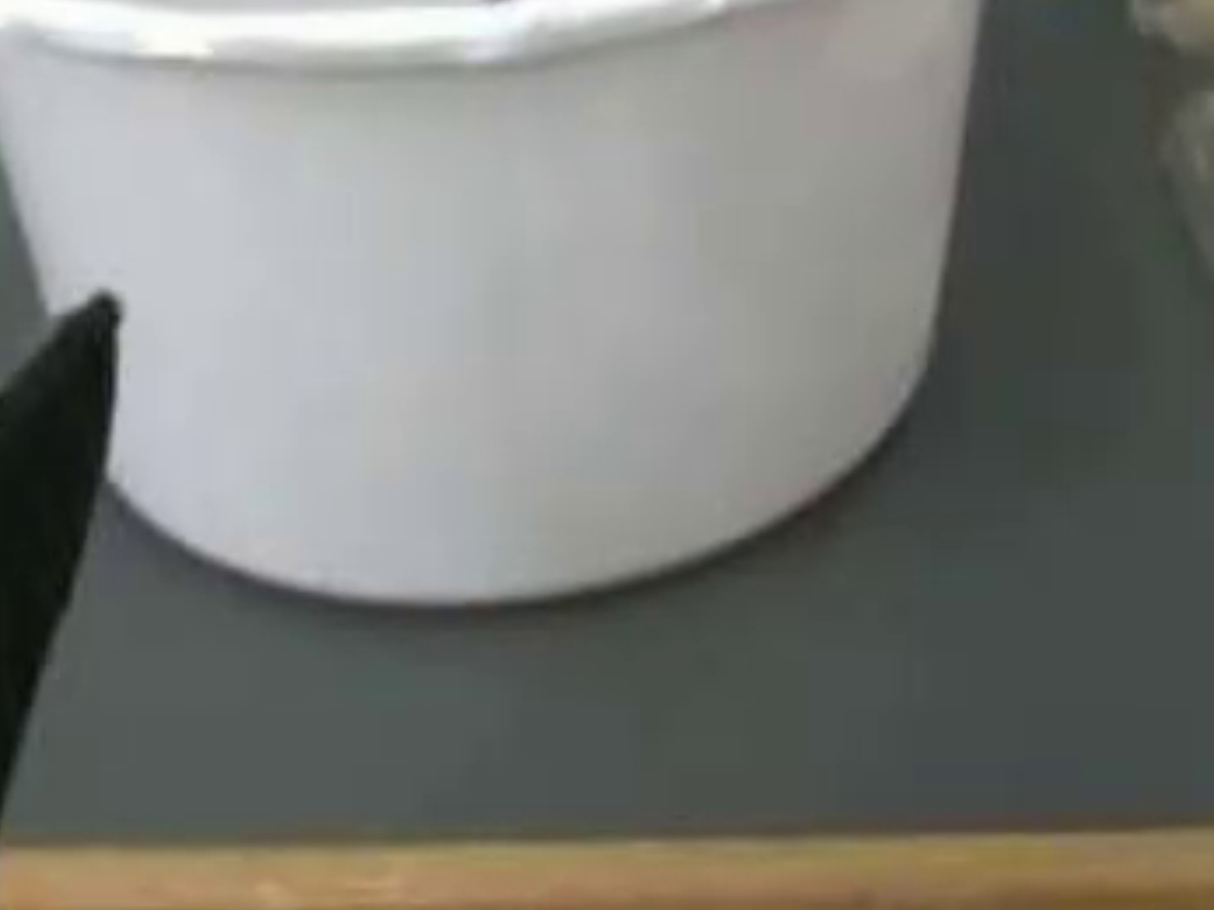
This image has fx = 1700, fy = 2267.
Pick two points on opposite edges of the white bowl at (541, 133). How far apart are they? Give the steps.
Physical size: about 17.6 cm
Opposite edges: (27, 236), (971, 47)
Size in pixels = sqrt((971 - 27)^2 + (236 - 47)^2) = 963 px
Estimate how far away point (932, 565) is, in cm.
31.7
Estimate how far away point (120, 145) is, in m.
0.277
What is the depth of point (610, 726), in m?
0.288
